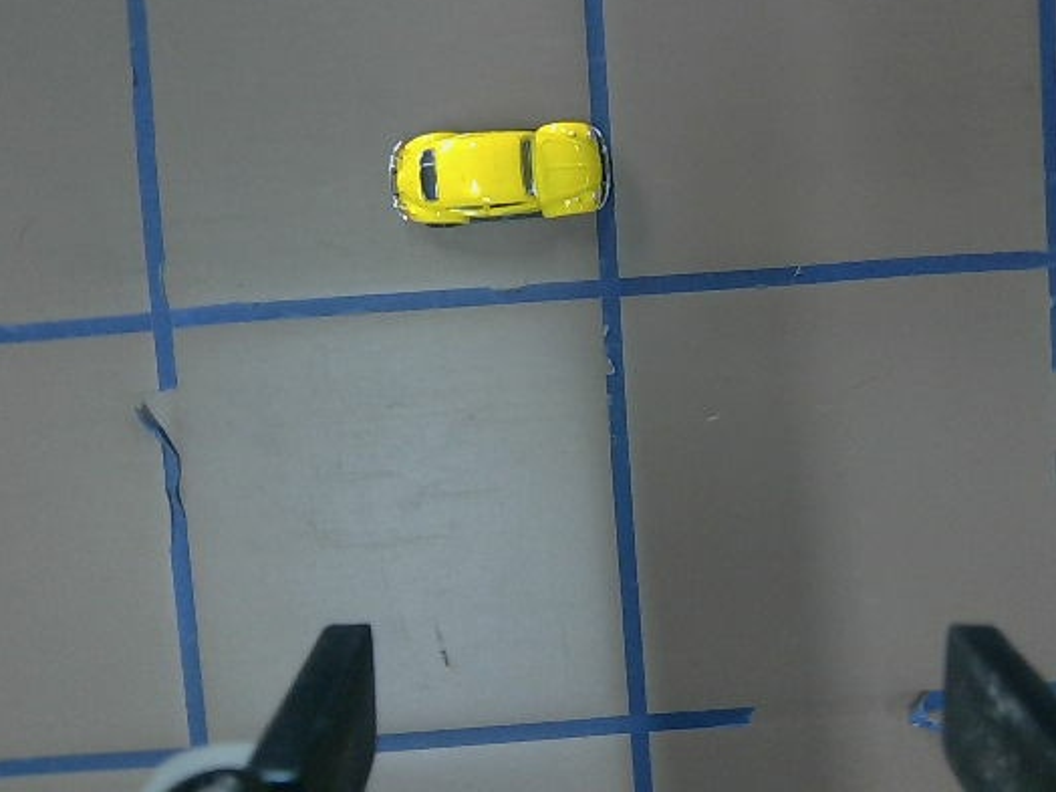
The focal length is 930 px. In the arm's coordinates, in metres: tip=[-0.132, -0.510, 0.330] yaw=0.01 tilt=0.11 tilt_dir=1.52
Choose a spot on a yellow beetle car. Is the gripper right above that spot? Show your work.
Yellow beetle car: at (490, 176)
Where the gripper would land: (605, 418)
Error right in the image ≈ -0.054 m
Error up in the image ≈ 0.126 m
Image right, in the arm's axes = (cos(yaw), sin(yaw)) = (cos(0.01), sin(0.01)) = (1.000, 0.010)
Image up, in the arm's axes = (-sin(yaw), cos(yaw)) = (-0.010, 1.000)
Move = error right * image right + error up * image up = -0.054 * (1.000, 0.010) + 0.126 * (-0.010, 1.000) = (-0.055, 0.125) m
Goal = tip + move = (-0.132, -0.510) + (-0.055, 0.125) = (-0.187, -0.385) m
Distance to move = sqrt((-0.055)^2 + 0.125^2) = 0.137 m
Lined up (within 0.02 m)? 0.137 >= 0.02, so no
